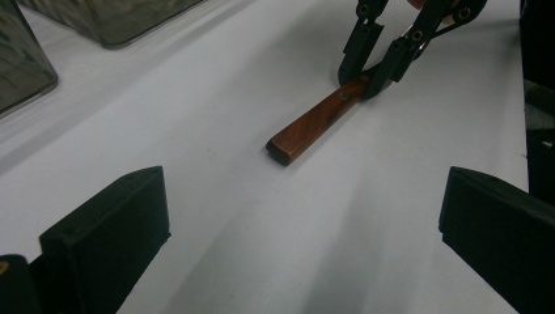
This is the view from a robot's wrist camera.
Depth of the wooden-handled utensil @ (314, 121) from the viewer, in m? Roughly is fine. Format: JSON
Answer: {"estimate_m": 0.16}
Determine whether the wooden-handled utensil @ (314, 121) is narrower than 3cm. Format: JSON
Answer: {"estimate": true}
